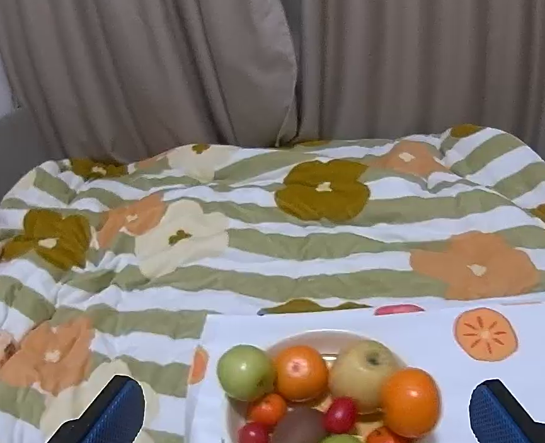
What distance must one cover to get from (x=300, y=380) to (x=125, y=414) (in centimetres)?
28.2

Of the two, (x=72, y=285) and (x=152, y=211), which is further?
(x=152, y=211)

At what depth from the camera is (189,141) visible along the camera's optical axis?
1.410m

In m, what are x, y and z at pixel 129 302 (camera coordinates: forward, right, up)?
(0.837, -0.332, -0.176)

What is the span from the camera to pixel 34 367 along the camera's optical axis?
0.660m

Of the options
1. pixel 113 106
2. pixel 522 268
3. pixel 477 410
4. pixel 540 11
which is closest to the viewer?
pixel 477 410

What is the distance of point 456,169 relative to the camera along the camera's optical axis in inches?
44.23

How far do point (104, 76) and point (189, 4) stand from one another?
0.448m

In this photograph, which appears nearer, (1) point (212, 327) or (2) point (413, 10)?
(1) point (212, 327)

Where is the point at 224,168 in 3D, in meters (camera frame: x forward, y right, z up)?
(1.256, -0.157, 0.174)

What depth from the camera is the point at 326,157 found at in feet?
3.815

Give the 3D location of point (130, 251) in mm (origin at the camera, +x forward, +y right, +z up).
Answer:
(966, -373, -71)

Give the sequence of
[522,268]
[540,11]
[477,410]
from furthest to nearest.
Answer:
[540,11]
[522,268]
[477,410]

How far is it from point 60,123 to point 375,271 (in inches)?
53.25

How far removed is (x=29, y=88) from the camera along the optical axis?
1302 millimetres

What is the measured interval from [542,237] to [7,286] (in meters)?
1.309

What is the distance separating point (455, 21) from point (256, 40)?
0.692m

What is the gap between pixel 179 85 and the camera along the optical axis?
128.8 cm

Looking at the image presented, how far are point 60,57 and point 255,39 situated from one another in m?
0.792

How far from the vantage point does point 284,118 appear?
48.99 inches

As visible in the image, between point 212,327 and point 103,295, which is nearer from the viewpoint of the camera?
point 212,327

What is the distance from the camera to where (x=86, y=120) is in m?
1.424

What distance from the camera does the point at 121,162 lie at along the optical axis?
4.946 feet
